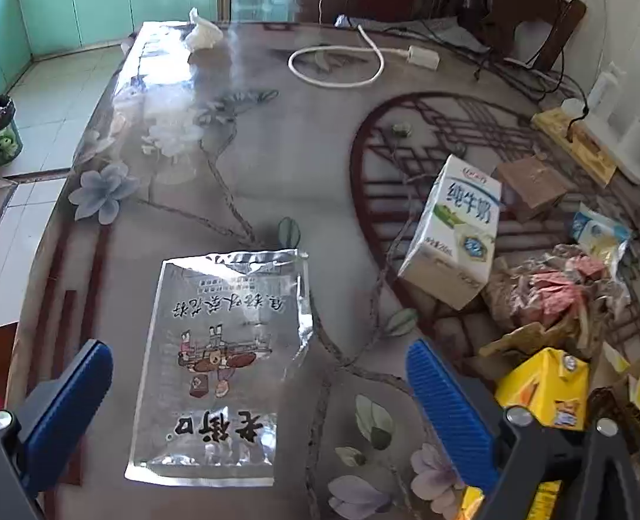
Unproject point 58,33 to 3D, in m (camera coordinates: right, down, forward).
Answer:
(-1.748, -1.576, 1.637)

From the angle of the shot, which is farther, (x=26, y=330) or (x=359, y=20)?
(x=359, y=20)

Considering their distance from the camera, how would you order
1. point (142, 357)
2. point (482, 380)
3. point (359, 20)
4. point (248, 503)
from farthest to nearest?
1. point (359, 20)
2. point (482, 380)
3. point (142, 357)
4. point (248, 503)

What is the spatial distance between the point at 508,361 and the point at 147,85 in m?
0.429

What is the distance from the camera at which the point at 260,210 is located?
257 millimetres

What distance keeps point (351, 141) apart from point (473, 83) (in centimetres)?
30.2

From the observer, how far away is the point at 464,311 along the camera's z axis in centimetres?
23.8

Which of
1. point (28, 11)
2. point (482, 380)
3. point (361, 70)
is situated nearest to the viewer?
point (482, 380)

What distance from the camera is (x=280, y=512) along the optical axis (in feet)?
0.494

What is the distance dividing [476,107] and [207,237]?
0.391m

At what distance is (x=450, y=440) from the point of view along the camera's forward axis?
83mm

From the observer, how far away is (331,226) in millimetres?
260

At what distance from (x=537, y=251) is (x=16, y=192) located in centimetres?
167.6

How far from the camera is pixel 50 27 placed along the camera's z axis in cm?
156.8

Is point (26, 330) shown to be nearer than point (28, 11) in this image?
Yes

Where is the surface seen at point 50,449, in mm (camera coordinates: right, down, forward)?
(-60, 46, 58)

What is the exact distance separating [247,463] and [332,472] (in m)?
0.051

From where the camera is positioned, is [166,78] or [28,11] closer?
[166,78]

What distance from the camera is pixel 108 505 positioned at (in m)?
0.130

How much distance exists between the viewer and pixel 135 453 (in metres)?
0.141

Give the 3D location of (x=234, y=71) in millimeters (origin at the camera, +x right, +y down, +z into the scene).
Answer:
(-93, -218, 371)

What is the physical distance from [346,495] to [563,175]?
0.431m

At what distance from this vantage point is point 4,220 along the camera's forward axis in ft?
3.290
